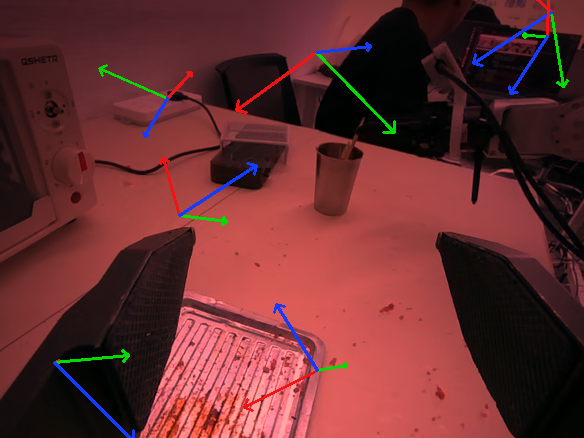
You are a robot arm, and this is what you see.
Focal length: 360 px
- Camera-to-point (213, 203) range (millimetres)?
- 481 millimeters
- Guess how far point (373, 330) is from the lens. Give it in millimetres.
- 318 millimeters
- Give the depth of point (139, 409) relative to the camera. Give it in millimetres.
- 68 millimeters
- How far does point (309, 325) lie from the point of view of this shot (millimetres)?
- 316 millimeters
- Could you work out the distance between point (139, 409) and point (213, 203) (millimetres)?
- 423 millimeters
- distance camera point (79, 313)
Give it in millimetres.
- 62 millimeters
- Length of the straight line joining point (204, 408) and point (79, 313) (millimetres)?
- 213 millimeters
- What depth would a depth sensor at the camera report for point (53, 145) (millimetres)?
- 337 millimeters
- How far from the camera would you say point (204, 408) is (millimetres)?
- 242 millimeters
